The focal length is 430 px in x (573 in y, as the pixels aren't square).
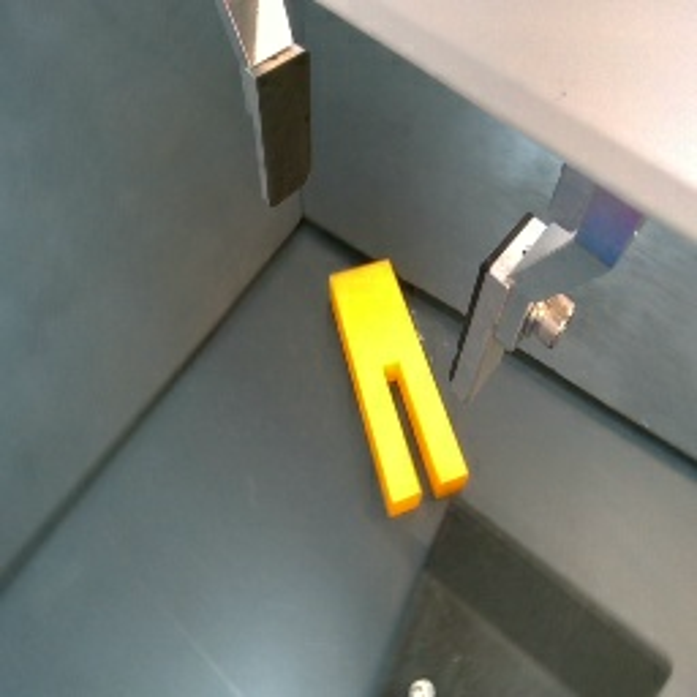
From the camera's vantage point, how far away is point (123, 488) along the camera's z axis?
28.8 centimetres

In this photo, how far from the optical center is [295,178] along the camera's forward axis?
175 mm

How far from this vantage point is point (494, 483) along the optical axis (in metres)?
0.289

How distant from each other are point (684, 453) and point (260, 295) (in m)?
0.326

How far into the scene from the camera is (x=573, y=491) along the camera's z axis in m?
0.286

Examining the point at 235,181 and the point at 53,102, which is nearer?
the point at 53,102

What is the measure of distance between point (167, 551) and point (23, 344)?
132mm

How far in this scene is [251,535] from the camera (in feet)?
0.901

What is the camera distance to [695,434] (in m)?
0.285

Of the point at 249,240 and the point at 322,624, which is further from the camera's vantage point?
the point at 249,240

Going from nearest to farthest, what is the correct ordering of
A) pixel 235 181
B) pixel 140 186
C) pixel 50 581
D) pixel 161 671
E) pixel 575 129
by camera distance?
pixel 575 129
pixel 161 671
pixel 50 581
pixel 140 186
pixel 235 181

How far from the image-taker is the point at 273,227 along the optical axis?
376 millimetres

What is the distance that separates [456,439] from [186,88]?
11.25 inches

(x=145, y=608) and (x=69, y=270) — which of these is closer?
(x=145, y=608)

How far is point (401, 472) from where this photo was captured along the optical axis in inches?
10.74

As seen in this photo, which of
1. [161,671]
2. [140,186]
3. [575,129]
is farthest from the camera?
[140,186]

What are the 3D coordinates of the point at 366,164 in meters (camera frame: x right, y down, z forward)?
(0.022, -0.121, 0.368)

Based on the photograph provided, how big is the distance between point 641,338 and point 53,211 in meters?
0.401

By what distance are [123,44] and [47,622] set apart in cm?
29.1

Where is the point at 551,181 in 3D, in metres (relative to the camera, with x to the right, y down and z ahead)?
(0.155, -0.094, 0.312)

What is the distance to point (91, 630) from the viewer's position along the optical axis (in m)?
0.249

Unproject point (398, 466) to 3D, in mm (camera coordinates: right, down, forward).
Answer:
(38, 56, 274)

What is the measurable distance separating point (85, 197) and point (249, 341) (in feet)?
0.444
